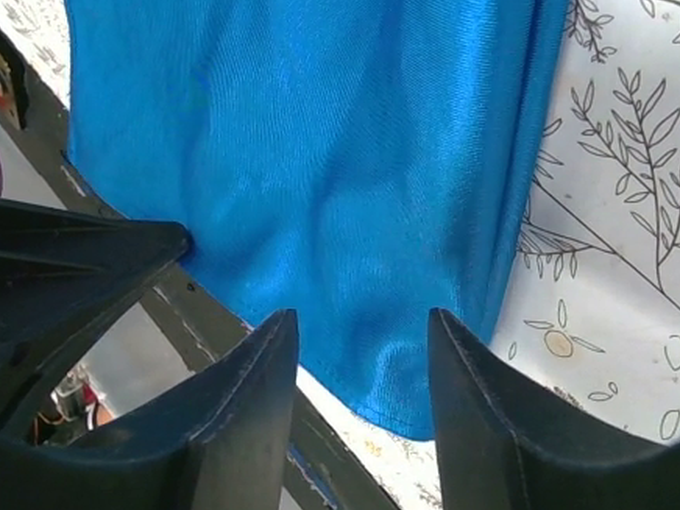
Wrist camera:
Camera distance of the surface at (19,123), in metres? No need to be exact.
Roughly 0.45 metres from the viewpoint.
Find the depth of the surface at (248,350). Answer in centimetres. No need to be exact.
Maybe 11 centimetres.
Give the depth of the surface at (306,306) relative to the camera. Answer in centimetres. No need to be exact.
Around 22 centimetres.
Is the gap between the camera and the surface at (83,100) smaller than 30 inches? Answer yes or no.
yes
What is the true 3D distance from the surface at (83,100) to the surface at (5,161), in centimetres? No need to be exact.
I'd say 30 centimetres.
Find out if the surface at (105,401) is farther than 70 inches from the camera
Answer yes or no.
no
